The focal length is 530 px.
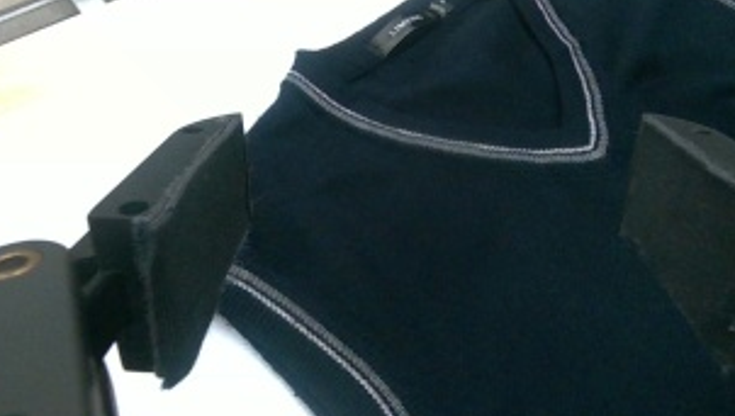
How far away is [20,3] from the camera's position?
1446 millimetres

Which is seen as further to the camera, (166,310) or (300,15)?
(300,15)

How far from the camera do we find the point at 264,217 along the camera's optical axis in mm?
260

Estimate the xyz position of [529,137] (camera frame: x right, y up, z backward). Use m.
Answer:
(0.088, 0.038, -0.278)

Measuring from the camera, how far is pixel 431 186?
0.265m

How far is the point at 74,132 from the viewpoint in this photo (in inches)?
11.99

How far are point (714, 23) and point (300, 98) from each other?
0.263 metres

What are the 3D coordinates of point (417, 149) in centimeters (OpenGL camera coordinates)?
(2.7, 3.1, -27.9)

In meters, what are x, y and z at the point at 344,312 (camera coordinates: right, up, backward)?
(-0.009, -0.045, -0.229)

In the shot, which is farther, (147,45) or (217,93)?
(147,45)

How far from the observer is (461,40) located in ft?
1.057

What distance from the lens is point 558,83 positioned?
29.7 cm

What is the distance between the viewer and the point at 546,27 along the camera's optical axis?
322mm

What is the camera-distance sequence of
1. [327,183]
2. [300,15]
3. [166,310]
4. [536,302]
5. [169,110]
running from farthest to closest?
[300,15]
[169,110]
[327,183]
[536,302]
[166,310]

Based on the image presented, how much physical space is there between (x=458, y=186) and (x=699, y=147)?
0.177 m

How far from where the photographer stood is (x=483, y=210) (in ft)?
0.836

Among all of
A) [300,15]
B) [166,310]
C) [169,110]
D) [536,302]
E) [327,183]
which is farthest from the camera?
[300,15]

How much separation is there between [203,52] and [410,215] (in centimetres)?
18.3

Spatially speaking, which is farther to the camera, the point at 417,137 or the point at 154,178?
the point at 417,137

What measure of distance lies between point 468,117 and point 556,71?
0.210 feet

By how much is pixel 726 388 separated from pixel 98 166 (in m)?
0.312

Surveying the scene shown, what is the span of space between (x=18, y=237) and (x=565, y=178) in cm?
27.1

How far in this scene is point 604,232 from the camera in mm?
241
